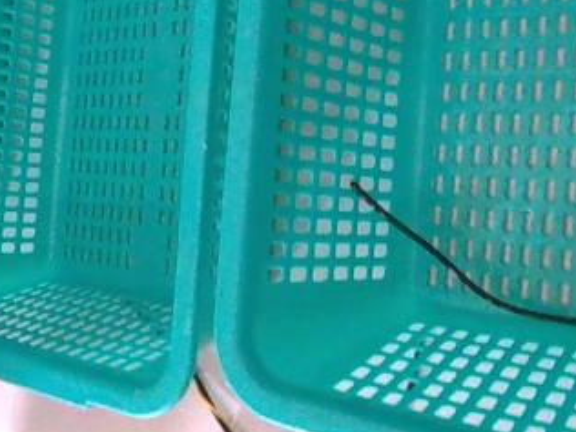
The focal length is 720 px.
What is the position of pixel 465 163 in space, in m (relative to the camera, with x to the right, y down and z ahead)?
(0.085, -0.026, 0.343)

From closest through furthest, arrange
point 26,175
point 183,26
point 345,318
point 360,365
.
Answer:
point 360,365 → point 345,318 → point 183,26 → point 26,175

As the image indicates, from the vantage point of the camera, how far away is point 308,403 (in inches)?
10.76

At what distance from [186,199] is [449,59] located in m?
0.148

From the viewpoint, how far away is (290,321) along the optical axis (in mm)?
308

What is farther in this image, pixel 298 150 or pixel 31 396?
pixel 31 396

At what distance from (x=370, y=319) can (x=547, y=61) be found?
14.4 cm

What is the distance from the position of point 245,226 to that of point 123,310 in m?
0.169

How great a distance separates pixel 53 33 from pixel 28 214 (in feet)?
0.425

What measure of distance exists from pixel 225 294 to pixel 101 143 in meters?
0.236

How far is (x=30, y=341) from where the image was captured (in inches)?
15.44

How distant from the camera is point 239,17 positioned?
11.49 inches

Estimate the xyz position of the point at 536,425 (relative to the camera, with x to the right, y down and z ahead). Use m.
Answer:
(0.085, 0.072, 0.247)

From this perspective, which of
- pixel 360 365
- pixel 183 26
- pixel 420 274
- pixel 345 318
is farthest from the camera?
pixel 183 26

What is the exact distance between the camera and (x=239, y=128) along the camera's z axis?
0.954 ft

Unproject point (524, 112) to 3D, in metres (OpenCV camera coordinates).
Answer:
(0.109, -0.048, 0.327)

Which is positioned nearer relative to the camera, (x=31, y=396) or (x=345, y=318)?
(x=345, y=318)

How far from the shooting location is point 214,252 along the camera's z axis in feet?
1.022

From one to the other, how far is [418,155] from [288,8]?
0.105 metres

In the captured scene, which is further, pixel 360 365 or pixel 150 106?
pixel 150 106

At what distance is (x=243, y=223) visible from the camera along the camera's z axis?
290 millimetres

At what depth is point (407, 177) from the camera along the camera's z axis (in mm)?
356

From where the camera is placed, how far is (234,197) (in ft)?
0.956
